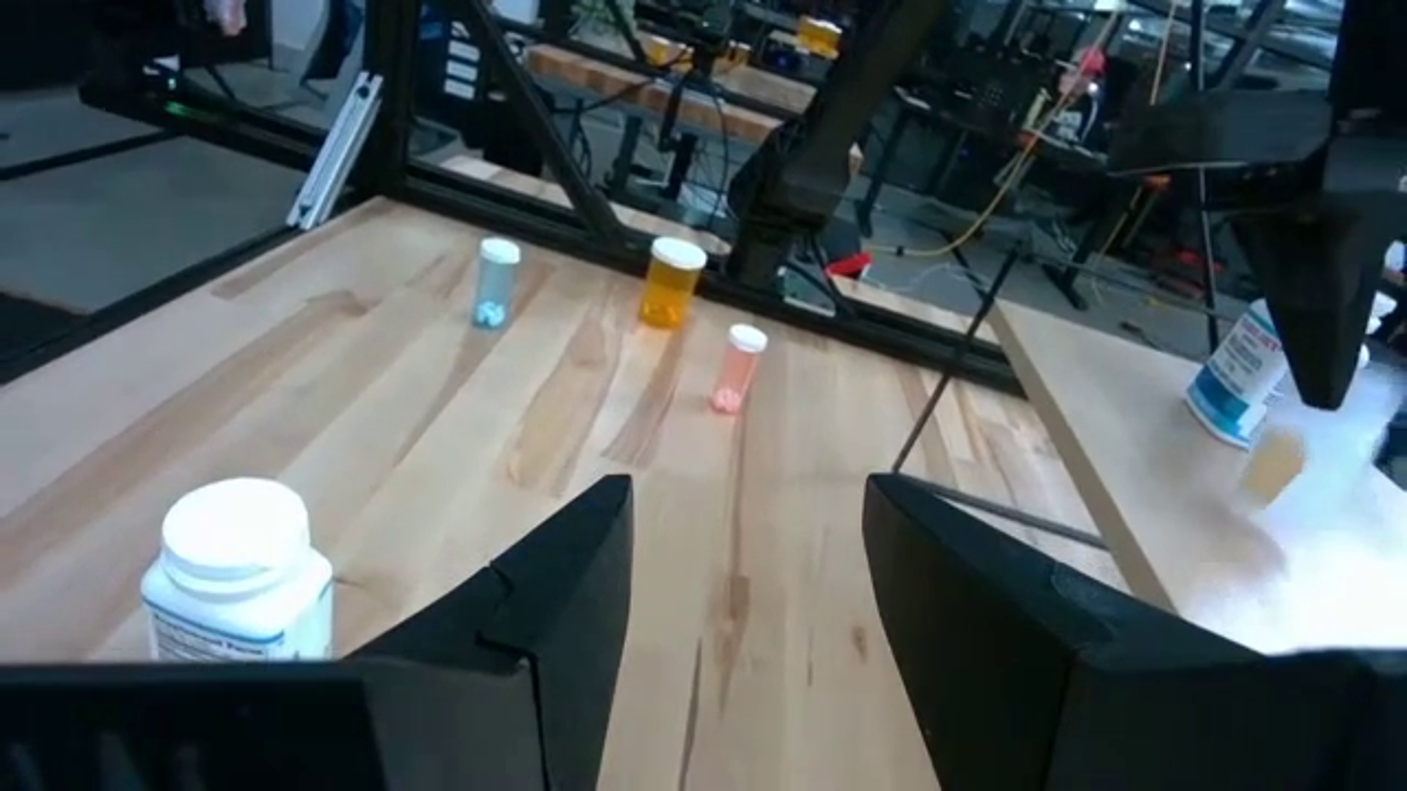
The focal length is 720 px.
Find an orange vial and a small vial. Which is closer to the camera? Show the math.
Orange vial: pixel (676, 255), depth ≈ 59.1 cm
Small vial: pixel (744, 350), depth ≈ 50.1 cm
Comparison: 50.1 < 59.1
Answer: small vial
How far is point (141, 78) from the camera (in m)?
0.655
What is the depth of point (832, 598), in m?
0.393
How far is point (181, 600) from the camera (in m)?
0.218
